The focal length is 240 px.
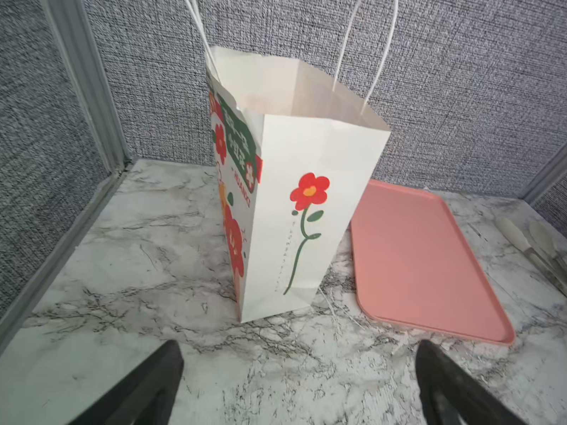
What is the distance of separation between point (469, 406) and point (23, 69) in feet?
1.939

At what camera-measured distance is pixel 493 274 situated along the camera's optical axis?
1.532 ft

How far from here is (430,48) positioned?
499 mm

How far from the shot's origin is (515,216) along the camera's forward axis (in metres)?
0.634

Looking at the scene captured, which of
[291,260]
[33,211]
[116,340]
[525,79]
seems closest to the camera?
[291,260]

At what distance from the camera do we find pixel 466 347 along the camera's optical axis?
0.351 m

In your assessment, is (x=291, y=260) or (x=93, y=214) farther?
(x=93, y=214)

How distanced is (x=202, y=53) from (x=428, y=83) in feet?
1.645

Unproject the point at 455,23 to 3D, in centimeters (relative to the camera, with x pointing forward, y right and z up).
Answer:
(47.1, 34.8, 35.8)

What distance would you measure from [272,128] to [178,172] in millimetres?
449

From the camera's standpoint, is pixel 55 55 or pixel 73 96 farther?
pixel 73 96

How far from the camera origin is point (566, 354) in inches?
14.28

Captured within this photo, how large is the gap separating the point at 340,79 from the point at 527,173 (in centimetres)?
66.7

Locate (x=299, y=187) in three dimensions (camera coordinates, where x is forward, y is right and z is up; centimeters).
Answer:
(21.6, 1.6, 2.1)

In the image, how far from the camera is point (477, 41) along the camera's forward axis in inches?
19.30

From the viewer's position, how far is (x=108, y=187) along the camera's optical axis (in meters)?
0.506

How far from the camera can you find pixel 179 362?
102 millimetres

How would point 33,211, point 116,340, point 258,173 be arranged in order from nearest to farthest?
1. point 258,173
2. point 116,340
3. point 33,211

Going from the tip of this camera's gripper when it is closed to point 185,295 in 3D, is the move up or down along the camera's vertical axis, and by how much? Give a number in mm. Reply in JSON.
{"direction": "down", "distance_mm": 62}

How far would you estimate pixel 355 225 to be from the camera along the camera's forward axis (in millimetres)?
511

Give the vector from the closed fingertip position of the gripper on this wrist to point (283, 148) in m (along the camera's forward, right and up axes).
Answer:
(0.092, -0.004, 0.099)

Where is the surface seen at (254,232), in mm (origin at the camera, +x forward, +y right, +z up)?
(229, -26, -18)

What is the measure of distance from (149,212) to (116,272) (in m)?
0.125

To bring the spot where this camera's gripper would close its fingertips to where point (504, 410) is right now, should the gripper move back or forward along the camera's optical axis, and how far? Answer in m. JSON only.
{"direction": "back", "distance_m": 0.038}

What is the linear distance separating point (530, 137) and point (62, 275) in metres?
1.074

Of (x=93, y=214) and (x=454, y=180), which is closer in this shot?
(x=93, y=214)

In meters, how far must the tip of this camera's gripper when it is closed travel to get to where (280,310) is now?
0.266
